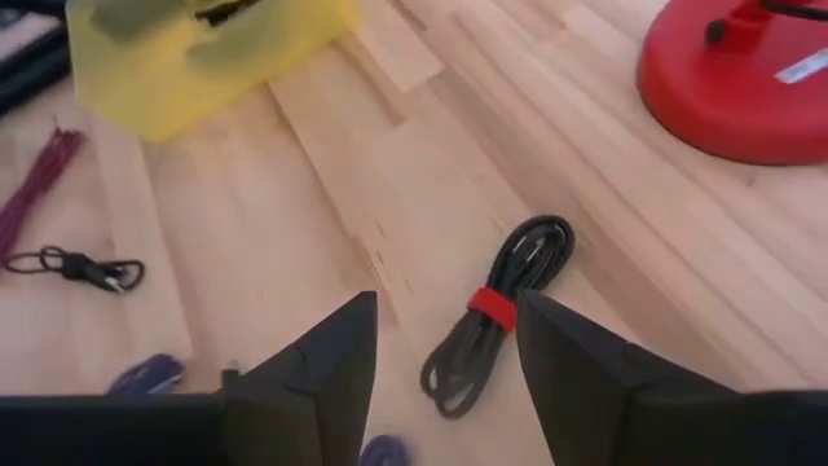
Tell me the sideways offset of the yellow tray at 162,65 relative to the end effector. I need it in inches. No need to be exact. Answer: left 8 in
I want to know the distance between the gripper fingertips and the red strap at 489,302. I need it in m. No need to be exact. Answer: 0.13 m
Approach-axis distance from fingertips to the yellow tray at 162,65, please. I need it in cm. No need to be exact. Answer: 27 cm
